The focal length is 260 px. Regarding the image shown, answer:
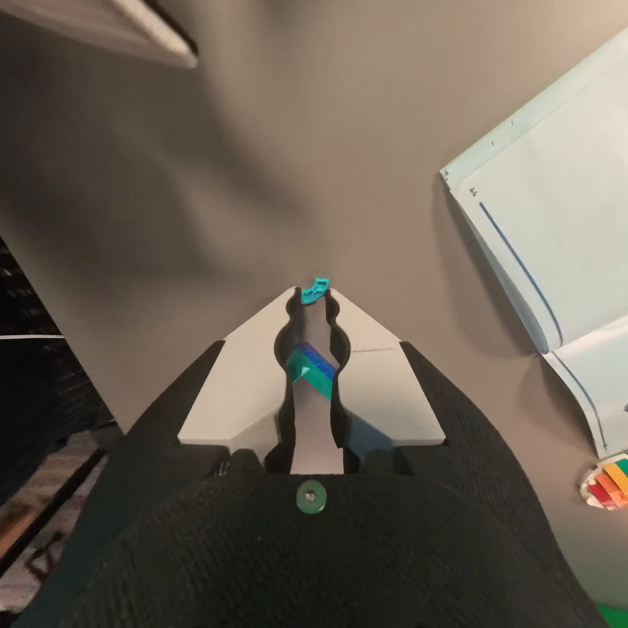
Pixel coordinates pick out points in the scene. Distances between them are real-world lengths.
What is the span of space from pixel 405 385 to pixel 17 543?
0.914m

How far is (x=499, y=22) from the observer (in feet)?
0.337

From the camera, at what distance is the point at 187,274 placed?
0.155 m

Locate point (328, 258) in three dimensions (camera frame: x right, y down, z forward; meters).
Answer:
(0.008, -0.031, 0.147)

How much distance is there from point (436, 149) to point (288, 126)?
2.73 inches

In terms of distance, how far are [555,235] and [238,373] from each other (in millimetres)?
152

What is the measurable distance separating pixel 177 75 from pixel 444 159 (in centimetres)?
12.6

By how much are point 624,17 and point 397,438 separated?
0.177 meters

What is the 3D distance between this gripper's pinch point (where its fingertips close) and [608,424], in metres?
0.205

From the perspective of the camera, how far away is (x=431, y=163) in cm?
12.4

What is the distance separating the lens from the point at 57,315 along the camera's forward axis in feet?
0.564

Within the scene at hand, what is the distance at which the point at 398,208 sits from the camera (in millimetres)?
134

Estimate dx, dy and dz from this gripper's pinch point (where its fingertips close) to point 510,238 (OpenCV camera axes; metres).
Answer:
(0.094, -0.022, -0.028)

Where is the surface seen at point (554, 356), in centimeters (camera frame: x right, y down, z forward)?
(14.4, 2.6, 15.8)

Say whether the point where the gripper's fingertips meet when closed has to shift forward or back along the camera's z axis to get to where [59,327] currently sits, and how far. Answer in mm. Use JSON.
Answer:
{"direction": "forward", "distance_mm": 23}

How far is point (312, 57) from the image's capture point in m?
0.111

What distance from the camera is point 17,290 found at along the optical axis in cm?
17.7

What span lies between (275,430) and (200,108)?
14.1 centimetres

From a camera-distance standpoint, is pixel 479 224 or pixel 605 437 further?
pixel 605 437

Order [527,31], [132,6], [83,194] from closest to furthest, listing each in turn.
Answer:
[132,6] < [527,31] < [83,194]

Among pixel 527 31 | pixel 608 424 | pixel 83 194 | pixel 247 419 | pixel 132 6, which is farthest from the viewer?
pixel 608 424

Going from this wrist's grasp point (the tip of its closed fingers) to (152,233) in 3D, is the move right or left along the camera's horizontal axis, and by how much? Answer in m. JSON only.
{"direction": "left", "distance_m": 0.089}

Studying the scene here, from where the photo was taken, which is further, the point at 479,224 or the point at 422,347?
the point at 422,347

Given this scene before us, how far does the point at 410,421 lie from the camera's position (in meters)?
0.068

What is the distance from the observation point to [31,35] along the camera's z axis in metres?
0.113

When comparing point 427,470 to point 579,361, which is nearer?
point 427,470

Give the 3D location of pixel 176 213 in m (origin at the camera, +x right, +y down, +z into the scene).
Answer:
(-0.073, -0.054, 0.141)
